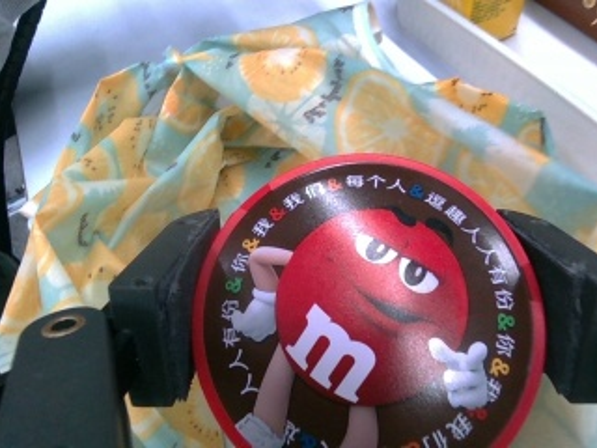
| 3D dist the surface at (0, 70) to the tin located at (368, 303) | 354 millimetres |
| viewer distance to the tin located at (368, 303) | 74 millimetres |
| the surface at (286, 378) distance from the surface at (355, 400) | 13 millimetres |
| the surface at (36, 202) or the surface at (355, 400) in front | the surface at (355, 400) |
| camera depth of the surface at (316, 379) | 72 millimetres |
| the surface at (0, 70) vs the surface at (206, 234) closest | the surface at (206, 234) |
